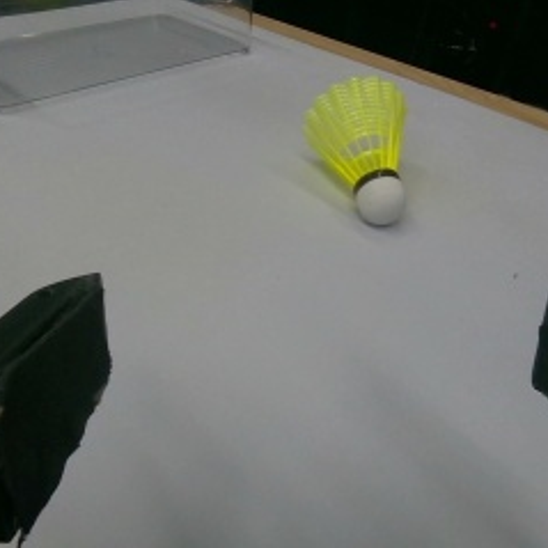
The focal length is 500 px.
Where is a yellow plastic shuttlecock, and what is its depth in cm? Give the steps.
Location: (356, 115)
Edge pixels: (315, 150), (400, 150)
Size in the image = 400 - 315 = 85 px
Real size ≈ 5.1 cm
Distance = focal length · real size / size in the image = 500 · 5.1 / 85 = 30.0 cm
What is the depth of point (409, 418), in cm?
18.6
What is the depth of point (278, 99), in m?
0.40
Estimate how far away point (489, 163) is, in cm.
34.3
